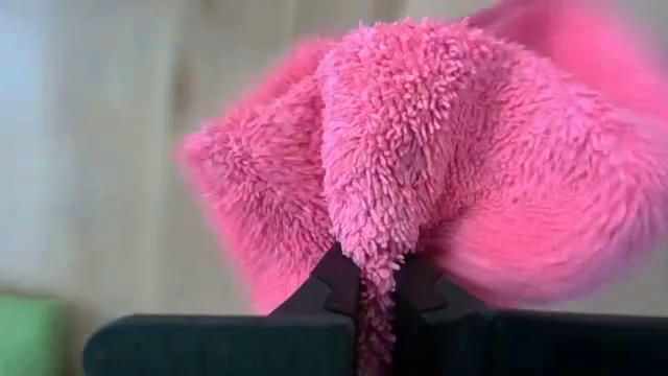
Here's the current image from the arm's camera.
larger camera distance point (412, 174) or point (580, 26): point (580, 26)
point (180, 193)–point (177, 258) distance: 2.5 cm
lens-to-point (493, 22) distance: 11.7 cm
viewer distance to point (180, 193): 12.9 cm
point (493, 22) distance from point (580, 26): 2.9 cm
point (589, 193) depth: 9.6 cm
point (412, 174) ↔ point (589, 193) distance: 5.2 cm
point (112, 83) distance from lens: 12.4 cm
